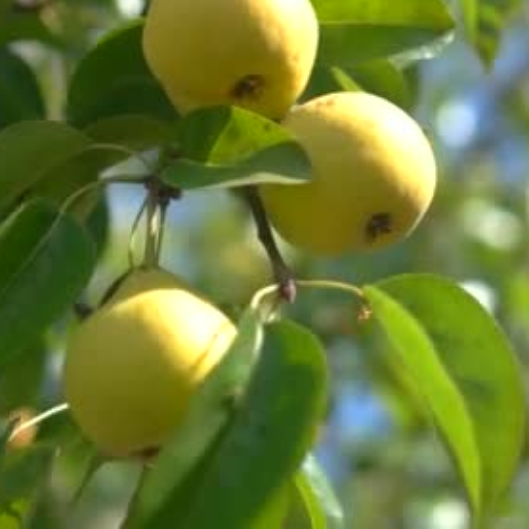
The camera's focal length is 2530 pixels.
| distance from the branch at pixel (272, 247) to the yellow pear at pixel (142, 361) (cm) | 7 |
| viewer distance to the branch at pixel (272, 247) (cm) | 72 |
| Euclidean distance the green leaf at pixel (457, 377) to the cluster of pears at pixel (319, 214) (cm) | 6 |
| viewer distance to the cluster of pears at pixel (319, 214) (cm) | 71 |
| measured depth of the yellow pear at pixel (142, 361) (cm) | 66 |
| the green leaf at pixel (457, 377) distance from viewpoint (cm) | 70 |
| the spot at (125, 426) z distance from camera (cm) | 67 |
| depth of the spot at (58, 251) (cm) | 72 |
